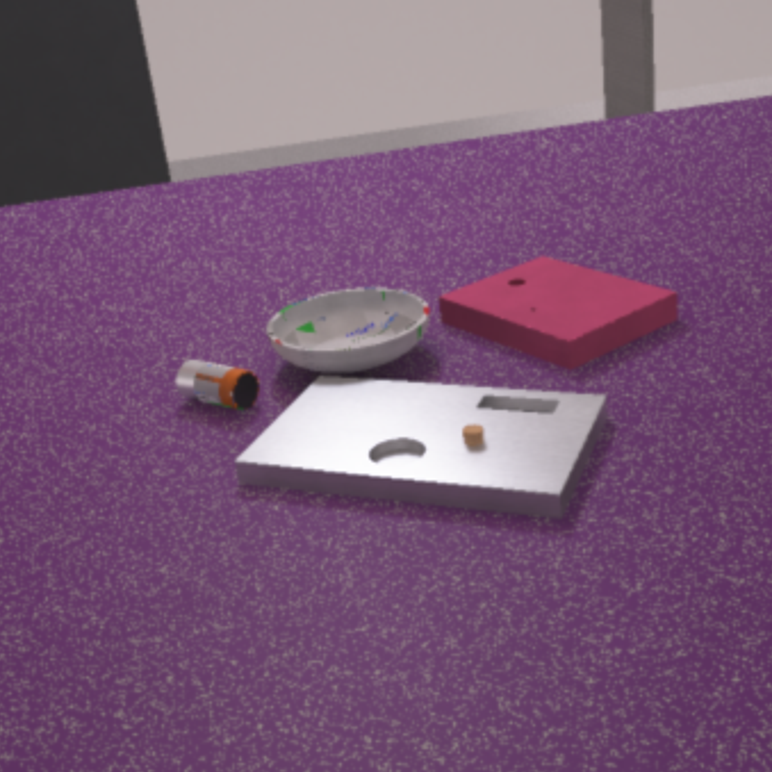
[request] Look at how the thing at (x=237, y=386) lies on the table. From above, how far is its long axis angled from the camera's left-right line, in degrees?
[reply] 35 deg.
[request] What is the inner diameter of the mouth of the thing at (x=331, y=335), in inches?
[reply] 4 inches.
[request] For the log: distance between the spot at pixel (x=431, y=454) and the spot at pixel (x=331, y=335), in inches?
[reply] 8 inches.
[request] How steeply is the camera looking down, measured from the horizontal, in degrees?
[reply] 25 deg.
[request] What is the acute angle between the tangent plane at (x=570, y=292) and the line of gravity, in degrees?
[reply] 90 deg.
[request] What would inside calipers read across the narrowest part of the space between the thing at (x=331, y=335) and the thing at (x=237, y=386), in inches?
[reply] 1 inch.
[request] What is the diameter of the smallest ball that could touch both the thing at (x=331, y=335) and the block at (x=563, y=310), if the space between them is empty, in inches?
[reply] 1 inch.
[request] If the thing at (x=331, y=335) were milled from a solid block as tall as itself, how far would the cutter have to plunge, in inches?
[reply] 1 inch.
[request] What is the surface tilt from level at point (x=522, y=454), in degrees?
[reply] 0 deg.
